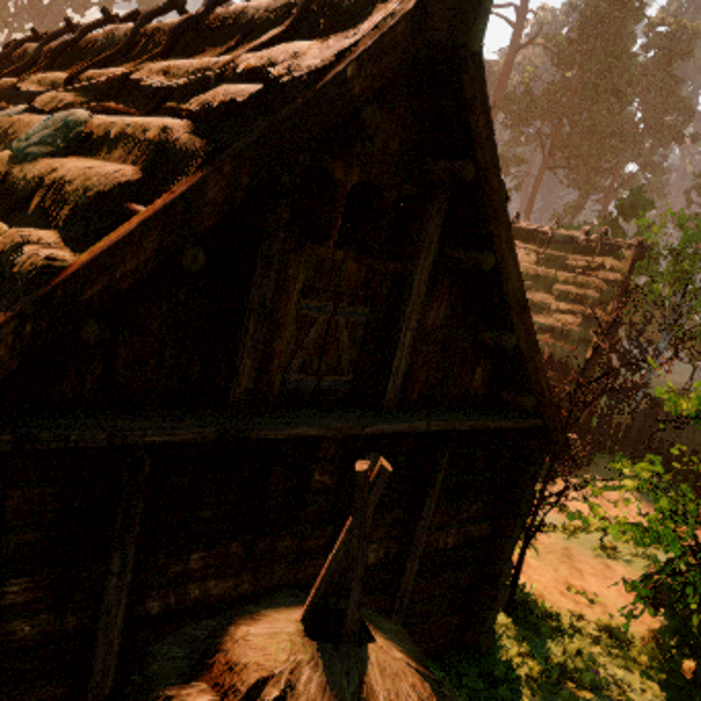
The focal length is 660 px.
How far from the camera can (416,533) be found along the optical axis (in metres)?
8.04

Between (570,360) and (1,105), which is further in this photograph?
(570,360)

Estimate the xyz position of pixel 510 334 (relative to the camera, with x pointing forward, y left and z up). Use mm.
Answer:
(7993, -1891, 176)

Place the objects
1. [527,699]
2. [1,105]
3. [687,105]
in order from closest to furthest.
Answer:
[527,699] → [1,105] → [687,105]

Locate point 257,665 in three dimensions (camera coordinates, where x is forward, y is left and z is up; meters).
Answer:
(3.01, 0.44, -1.49)

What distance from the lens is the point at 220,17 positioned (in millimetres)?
7553

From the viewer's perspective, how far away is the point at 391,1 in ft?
19.3

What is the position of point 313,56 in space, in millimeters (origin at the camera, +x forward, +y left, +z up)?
(5522, 320, 2396)

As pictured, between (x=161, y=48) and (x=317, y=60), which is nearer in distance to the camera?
(x=317, y=60)

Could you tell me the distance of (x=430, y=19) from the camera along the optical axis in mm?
5763

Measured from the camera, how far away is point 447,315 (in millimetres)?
7958

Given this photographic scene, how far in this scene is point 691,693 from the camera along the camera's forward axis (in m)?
8.06

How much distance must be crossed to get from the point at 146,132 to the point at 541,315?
21.9 meters

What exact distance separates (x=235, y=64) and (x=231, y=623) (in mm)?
4725

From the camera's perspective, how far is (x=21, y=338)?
4.16 metres

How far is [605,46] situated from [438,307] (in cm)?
5712

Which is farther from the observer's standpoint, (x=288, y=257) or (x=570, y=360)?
(x=570, y=360)

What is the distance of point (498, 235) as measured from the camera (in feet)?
23.8

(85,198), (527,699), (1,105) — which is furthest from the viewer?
(1,105)

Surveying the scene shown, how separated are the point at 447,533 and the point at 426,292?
3284 mm

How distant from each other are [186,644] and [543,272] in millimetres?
25222

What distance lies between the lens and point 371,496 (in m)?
3.07

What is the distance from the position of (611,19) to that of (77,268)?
6162 cm
